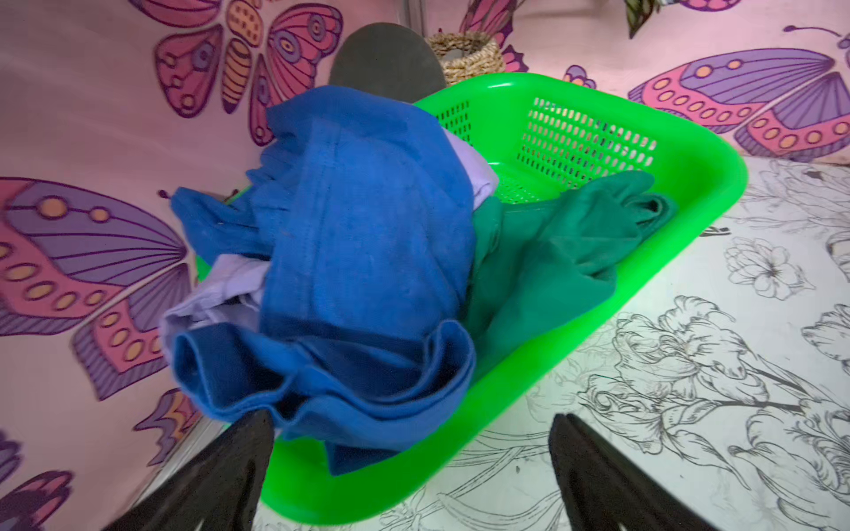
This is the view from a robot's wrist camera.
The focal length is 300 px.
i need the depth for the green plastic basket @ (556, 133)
13.2 in.
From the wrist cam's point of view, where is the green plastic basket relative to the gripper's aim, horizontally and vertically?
Right: 6.4 in / up: 2.2 in.
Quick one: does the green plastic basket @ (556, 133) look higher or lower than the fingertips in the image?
Higher.
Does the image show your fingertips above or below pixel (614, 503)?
Above.
